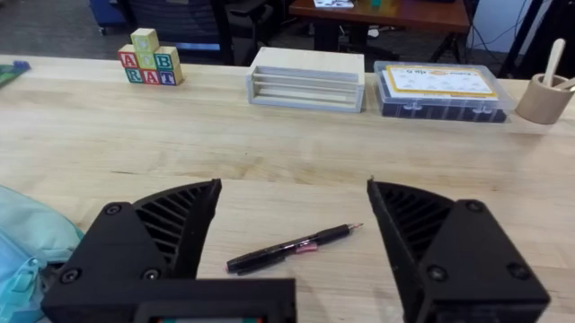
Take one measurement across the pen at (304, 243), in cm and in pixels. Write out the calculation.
True span ≈ 14.7 cm
Endpoints: (227, 270), (362, 224)
Apparent span = √((362 − 227)² + (270 − 224)²) = 143 px
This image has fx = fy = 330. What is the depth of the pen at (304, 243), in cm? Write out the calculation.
Depth = focal length × true span / apparent span = 330 × 14.7 / 143 = 33.9 cm
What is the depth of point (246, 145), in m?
0.46
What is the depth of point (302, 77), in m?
0.53
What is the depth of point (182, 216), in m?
0.15
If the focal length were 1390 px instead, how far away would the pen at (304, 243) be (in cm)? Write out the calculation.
Depth = focal length × true span / apparent span = 1390 × 14.7 / 143 = 142.9 cm
